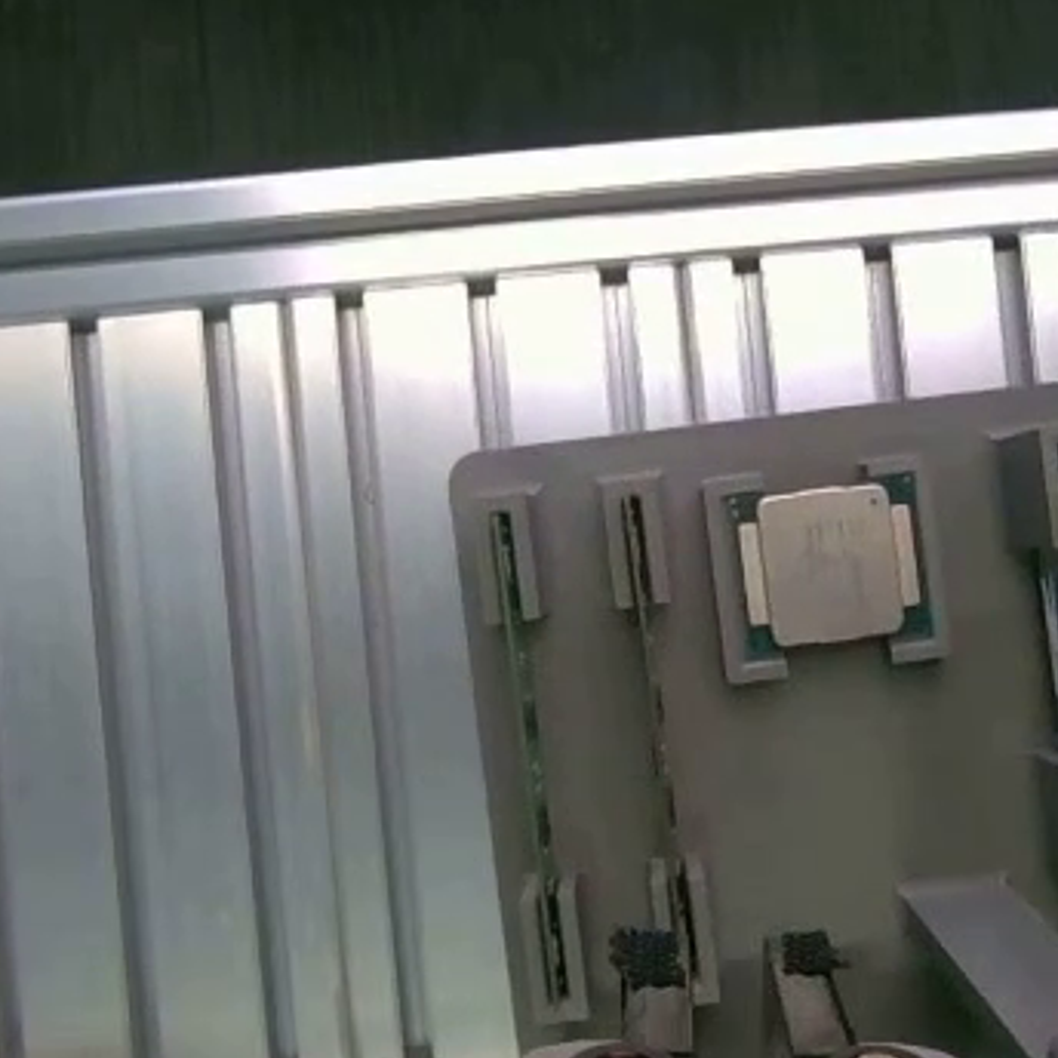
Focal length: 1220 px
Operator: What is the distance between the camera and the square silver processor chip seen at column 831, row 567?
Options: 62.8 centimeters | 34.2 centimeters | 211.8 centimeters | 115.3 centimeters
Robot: 34.2 centimeters
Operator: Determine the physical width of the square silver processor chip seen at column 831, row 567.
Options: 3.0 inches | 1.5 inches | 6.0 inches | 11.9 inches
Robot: 1.5 inches
